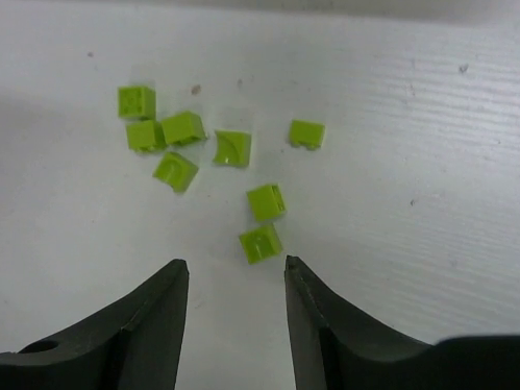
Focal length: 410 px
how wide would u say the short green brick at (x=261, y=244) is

18 mm.

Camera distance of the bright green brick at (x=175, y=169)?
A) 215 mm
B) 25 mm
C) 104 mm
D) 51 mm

A) 215 mm

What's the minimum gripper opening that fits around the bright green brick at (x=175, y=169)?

19 mm.

